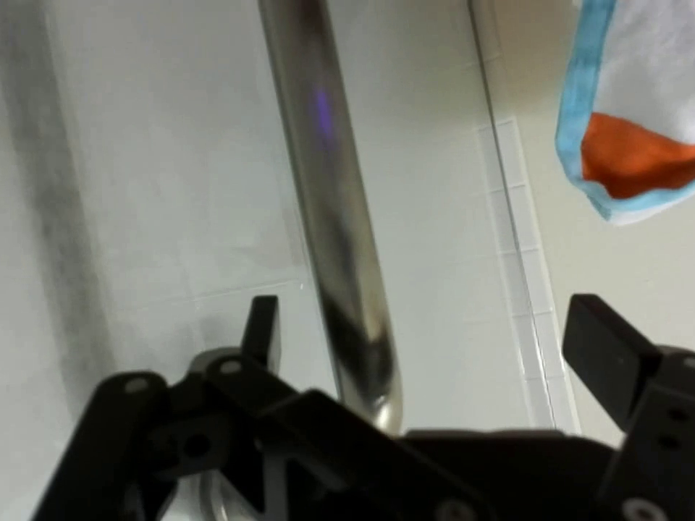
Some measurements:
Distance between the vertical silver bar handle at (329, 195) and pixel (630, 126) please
0.339 metres or so.
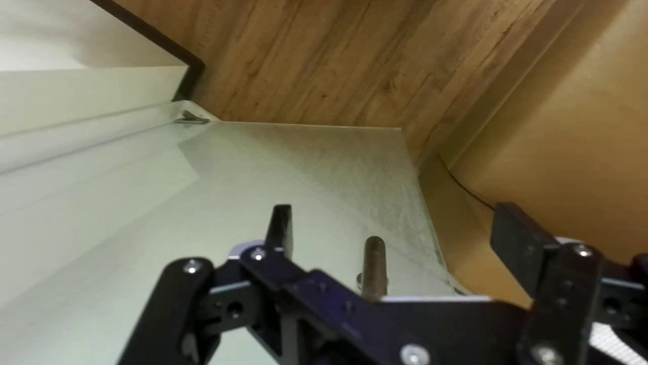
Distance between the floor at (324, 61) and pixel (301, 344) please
1.154 metres or so.
